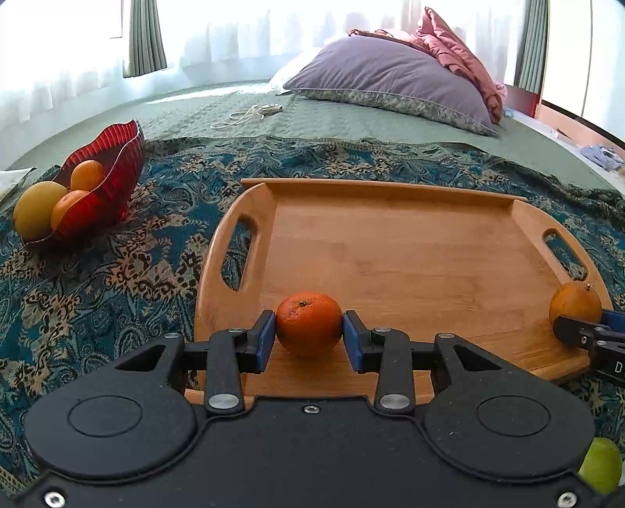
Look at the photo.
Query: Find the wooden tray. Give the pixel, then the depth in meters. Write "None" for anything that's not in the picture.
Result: column 390, row 187, 0.319 m
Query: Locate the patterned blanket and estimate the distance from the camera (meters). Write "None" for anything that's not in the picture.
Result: column 97, row 273, 0.229 m
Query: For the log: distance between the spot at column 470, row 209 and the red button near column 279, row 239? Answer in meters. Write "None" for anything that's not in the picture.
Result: None
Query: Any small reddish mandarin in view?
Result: Yes.
